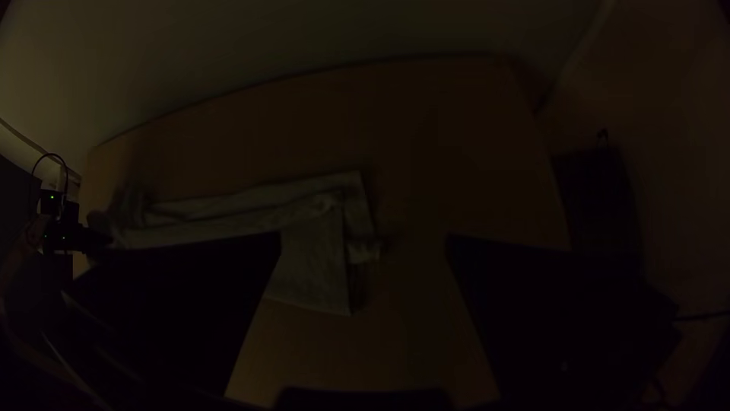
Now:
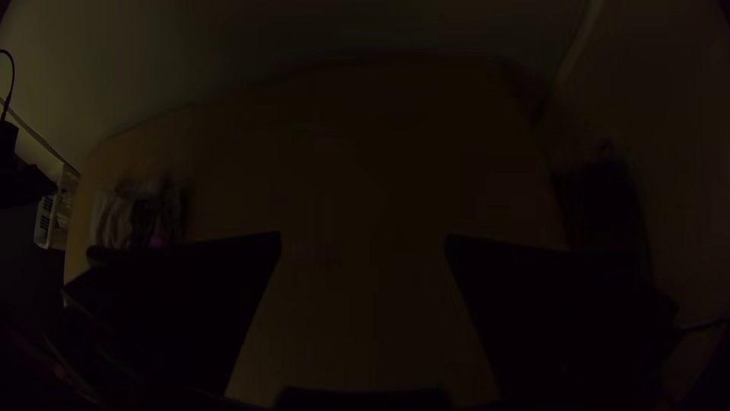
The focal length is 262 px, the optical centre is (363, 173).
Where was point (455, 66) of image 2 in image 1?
[471, 66]
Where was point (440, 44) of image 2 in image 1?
[456, 42]
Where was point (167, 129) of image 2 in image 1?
[175, 128]
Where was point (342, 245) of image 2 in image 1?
[375, 247]
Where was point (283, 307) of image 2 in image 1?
[321, 308]
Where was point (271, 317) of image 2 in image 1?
[310, 319]
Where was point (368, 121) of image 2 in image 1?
[392, 123]
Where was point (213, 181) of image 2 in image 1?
[235, 186]
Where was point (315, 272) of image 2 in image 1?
[351, 274]
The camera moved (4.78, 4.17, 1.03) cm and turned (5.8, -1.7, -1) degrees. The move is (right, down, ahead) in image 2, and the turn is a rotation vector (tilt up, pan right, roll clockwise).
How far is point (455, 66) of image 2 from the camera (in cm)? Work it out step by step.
In image 1: (471, 66)
Lens distortion: too large to triangulate
Depth: about 41.3 cm
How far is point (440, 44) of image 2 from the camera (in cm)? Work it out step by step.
In image 1: (456, 42)
Lens distortion: too large to triangulate
Depth: about 43.6 cm
